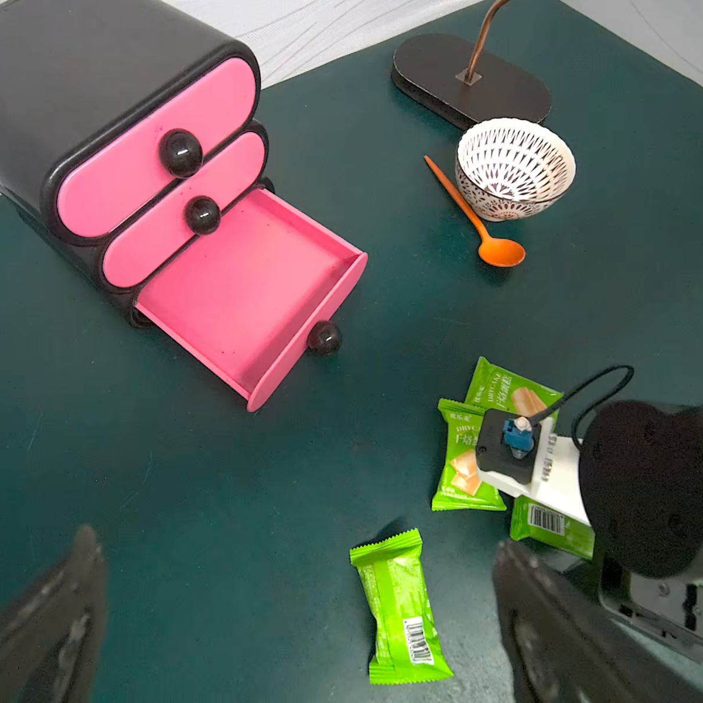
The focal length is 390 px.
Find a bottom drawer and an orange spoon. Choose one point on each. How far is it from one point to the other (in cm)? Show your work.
Bottom drawer: at (266, 276), depth ≈ 38.6 cm
Orange spoon: at (500, 252), depth ≈ 40.3 cm
Difference in the image plane ≈ 24.0 cm
Depth difference = 40.3 - 38.6 = 1.7 cm
Distance = sqrt(difference in the image plane^2 + depth difference^2) = sqrt(24.0^2 + 1.7^2) = 24.1 cm
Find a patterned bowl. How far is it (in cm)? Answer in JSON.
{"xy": [515, 164], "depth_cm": 42.6}
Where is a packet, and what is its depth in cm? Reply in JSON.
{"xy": [386, 562], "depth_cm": 27.8}
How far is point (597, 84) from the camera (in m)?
0.519
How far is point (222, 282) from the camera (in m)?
0.384
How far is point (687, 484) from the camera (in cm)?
14.5
